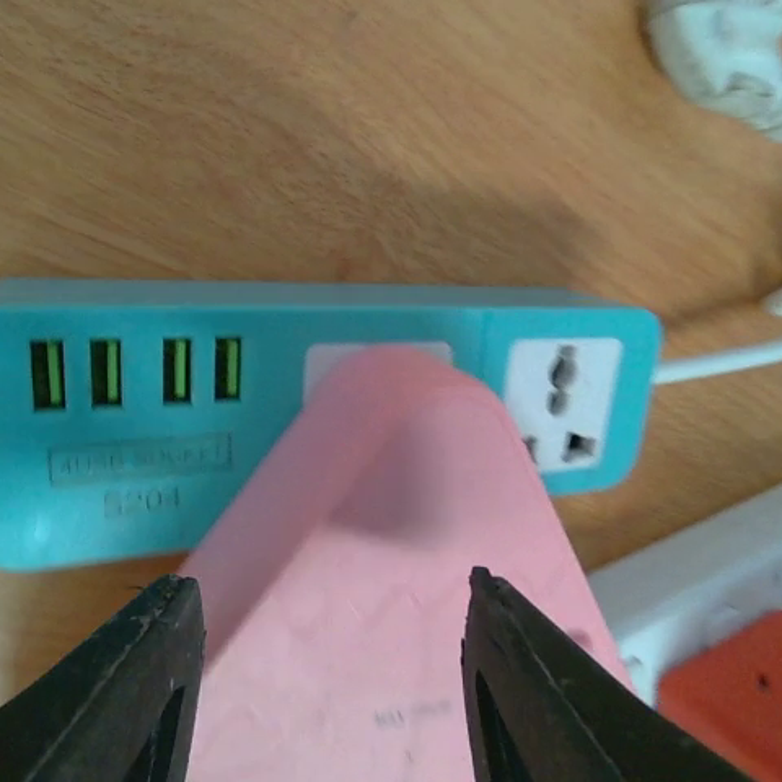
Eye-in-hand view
In the photo, the long pink adapter block at pixel (399, 484) appears, relative to the white corded plug at pixel (717, 48), more to the left.
compared to the long pink adapter block at pixel (399, 484), the white power strip at pixel (685, 593) is more to the right in this shot.
Along the image's vertical axis, the white corded plug at pixel (717, 48) is displaced from the long pink adapter block at pixel (399, 484) in this direction: up.
The vertical direction in the picture that takes the white power strip at pixel (685, 593) to the white corded plug at pixel (717, 48) is up.
the depth move for the long pink adapter block at pixel (399, 484) to reach the white power strip at pixel (685, 593), relative to the camera, is farther
